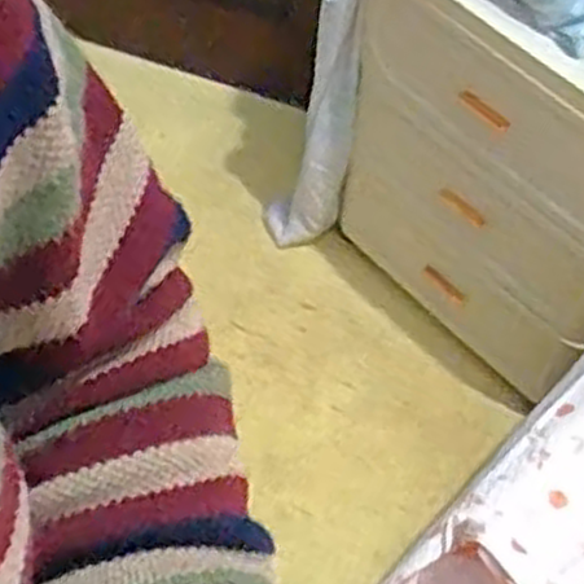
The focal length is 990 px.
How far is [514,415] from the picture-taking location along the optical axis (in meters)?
1.472

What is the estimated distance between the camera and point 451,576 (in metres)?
0.775

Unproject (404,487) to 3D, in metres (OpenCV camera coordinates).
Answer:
(0.162, 0.281, 1.425)

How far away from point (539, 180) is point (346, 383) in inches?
18.90

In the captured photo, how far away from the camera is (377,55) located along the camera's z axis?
136.1 centimetres

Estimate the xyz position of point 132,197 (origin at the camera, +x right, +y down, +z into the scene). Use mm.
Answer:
(-52, -31, 323)

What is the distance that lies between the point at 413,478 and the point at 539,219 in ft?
1.379

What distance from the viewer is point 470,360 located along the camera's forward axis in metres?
1.529

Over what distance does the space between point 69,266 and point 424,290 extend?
1.283m

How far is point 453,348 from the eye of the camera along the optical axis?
1.546m

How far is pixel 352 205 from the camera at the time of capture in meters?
1.560

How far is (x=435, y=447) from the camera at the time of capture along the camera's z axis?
1.465 m

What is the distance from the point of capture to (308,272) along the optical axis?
165.9 centimetres

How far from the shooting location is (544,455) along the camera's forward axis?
3.190 feet

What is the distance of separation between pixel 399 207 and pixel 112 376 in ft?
3.904

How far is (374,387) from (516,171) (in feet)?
1.453

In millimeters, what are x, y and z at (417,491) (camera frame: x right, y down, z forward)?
(180, 285, 1419)

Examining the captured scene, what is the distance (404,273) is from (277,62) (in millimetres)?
460
